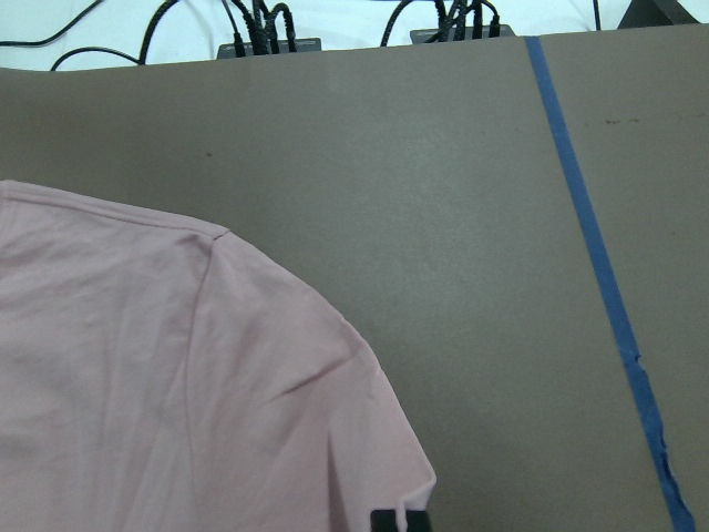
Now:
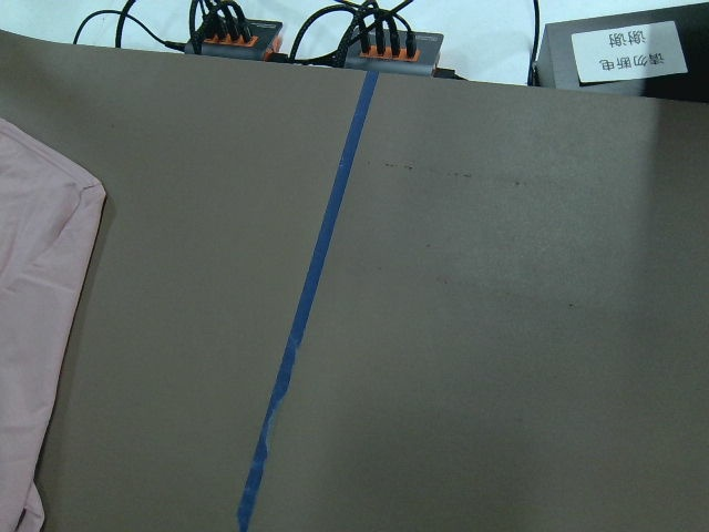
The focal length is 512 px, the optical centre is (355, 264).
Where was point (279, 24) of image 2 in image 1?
[318, 40]
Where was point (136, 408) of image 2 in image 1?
out of view
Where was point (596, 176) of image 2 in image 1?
out of view
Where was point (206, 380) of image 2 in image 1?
[544, 446]
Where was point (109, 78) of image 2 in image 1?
[176, 98]
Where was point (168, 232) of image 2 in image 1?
[372, 265]
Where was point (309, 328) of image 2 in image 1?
[639, 327]
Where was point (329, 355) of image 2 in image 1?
[684, 350]
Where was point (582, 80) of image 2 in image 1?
[704, 26]
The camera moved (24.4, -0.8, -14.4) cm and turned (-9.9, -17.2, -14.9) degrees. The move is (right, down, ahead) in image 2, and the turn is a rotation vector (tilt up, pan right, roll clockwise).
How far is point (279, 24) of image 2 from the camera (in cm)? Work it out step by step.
In image 1: (318, 40)
Lens distortion: small
Corrected for the turn = (318, 40) rotated by (9.9, 17.2, 14.9) degrees = (558, -69)
Shift in x = 558 − 279 = 279 px
Pixels from centre = 558 − 355 = 203 px
Depth = (focal length × move right − pixels from centre × move ahead) ÷ shift = (512 × 24.4 − 203 × (-14.4)) ÷ 279 = (12492.8 − (-2923.2)) ÷ 279 = 15416 ÷ 279 = 55.3 cm
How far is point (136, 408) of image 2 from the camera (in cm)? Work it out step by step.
In image 1: out of view, so can't triangulate
Depth by eye ≈ 36.8 cm
